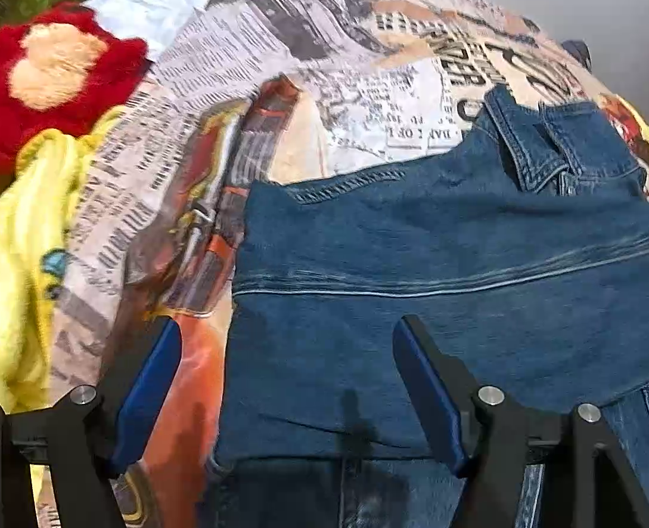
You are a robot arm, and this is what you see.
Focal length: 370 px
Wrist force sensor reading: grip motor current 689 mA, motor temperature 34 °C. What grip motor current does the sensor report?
689 mA
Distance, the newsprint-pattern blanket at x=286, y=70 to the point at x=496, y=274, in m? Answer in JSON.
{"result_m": 0.292}
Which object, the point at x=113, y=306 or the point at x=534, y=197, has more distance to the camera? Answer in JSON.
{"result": "point at x=534, y=197"}
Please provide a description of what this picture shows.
A folded blue denim garment lies on a fabric printed with newspaper-style text and pictures, with a yellow cloth and a fuzzy red and tan item at the left and black and blue gripper fingers in the foreground.
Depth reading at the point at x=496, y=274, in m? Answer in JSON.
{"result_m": 0.240}
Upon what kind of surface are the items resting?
A fabric with a newspaper-style print
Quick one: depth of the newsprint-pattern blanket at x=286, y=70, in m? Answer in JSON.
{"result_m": 0.353}
